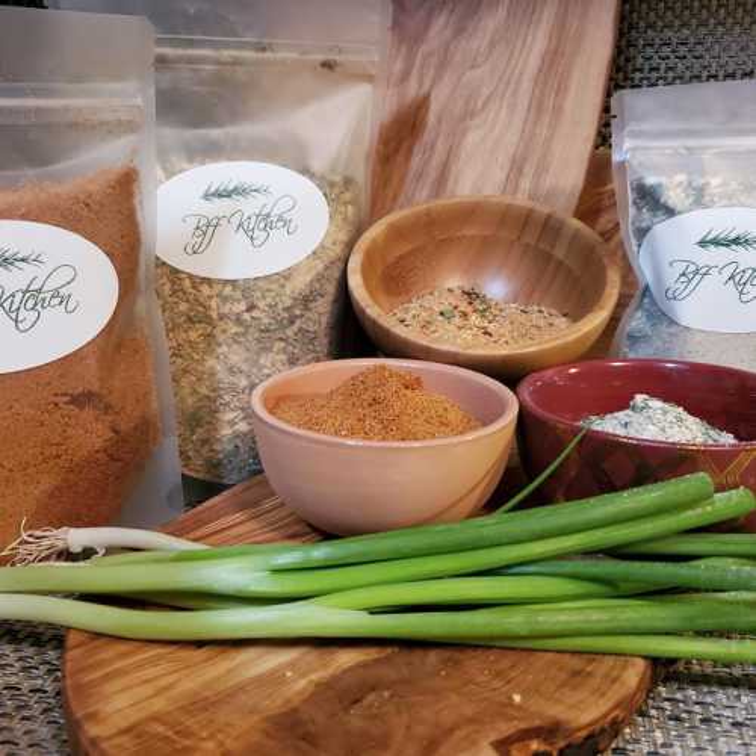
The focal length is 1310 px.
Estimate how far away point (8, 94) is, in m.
0.552
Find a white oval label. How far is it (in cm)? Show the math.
Pixel: (239, 219)
Endpoints: (158, 224), (327, 213)
Size in pixels = sqrt((327 - 158)^2 + (224 - 213)^2) = 169 px
Actual size ≈ 8.2 cm
Distance from the camera = focal length * actual size / size in pixels = 1310 * 8.2 / 169 = 63.6 cm
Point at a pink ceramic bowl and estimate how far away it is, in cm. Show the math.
Pixel: (386, 464)
Endpoints: (262, 458), (510, 446)
Size in pixels = sqrt((510 - 262)^2 + (458 - 446)^2) = 248 px
Actual size ≈ 10.0 cm
Distance from the camera = focal length * actual size / size in pixels = 1310 * 10.0 / 248 = 52.8 cm
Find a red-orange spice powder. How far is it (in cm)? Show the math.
Pixel: (377, 408)
Endpoints: (271, 407), (480, 424)
Size in pixels = sqrt((480 - 271)^2 + (424 - 407)^2) = 210 px
Actual size ≈ 8.7 cm
Distance from the camera = focal length * actual size / size in pixels = 1310 * 8.7 / 210 = 54.3 cm
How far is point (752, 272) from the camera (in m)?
0.639
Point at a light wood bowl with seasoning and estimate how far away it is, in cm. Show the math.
Pixel: (490, 266)
Endpoints: (348, 269), (617, 285)
Size in pixels = sqrt((617 - 348)^2 + (285 - 269)^2) = 269 px
Actual size ≈ 14.2 cm
Distance from the camera = focal length * actual size / size in pixels = 1310 * 14.2 / 269 = 69.2 cm
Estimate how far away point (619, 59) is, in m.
0.718
